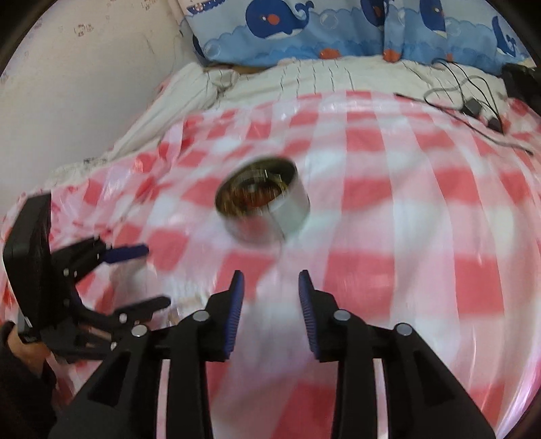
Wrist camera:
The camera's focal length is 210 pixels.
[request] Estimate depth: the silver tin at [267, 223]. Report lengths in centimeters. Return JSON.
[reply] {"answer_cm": 19.9}
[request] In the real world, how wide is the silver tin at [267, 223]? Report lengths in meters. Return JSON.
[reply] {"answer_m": 0.087}
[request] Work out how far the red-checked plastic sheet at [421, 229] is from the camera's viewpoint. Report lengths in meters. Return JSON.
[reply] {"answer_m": 0.145}
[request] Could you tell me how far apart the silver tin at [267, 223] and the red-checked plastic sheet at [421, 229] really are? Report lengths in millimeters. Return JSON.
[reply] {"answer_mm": 143}
